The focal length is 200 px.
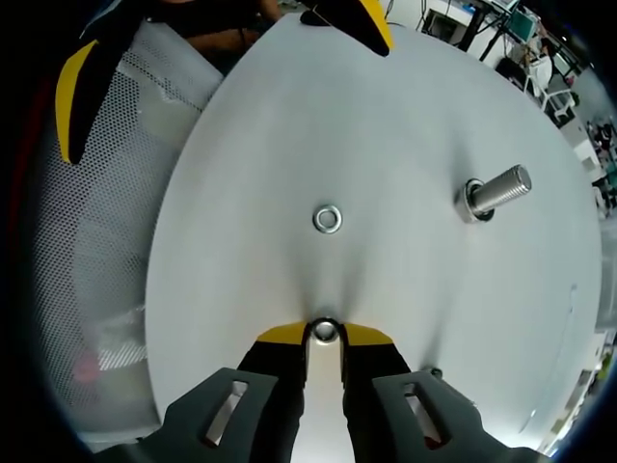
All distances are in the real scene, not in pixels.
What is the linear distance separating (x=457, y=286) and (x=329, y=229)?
10.7cm

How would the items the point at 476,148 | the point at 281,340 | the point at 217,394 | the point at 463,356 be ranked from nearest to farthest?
the point at 217,394 < the point at 281,340 < the point at 463,356 < the point at 476,148

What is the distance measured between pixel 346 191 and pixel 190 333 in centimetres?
15.7

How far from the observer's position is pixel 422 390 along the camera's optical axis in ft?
0.156

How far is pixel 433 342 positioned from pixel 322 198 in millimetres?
133

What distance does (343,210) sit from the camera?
13.5 cm

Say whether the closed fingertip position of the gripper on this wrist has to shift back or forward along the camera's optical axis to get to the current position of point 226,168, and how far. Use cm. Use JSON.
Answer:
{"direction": "forward", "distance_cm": 1.9}

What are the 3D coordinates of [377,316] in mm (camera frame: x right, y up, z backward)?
(40, -53, -122)

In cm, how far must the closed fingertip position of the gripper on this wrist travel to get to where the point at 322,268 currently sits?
4.1

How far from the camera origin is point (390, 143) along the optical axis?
5.73 inches

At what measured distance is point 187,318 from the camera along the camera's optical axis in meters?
0.124

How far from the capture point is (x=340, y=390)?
112 mm

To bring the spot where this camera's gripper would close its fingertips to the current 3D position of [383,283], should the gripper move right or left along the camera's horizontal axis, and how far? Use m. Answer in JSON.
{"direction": "right", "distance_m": 0.040}

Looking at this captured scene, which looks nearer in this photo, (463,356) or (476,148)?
(463,356)

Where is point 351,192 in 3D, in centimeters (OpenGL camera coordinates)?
(2.5, 3.0, -13.8)

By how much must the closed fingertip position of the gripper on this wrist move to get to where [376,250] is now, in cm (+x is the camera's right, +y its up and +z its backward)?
(3.6, 5.2, -0.5)

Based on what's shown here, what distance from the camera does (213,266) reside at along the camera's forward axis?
13.0cm

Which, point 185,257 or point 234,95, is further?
point 234,95

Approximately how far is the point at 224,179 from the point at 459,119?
0.240 m

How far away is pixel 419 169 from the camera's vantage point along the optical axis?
0.141 metres

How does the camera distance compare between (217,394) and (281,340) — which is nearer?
(217,394)

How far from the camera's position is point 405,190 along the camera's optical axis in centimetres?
13.8

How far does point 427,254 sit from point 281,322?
0.359 feet

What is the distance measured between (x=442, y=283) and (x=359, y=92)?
0.593 feet

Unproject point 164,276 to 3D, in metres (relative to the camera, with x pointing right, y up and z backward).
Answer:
(-0.122, -0.033, -0.130)

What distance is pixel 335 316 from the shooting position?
123 mm

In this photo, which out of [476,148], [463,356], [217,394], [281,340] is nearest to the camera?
[217,394]
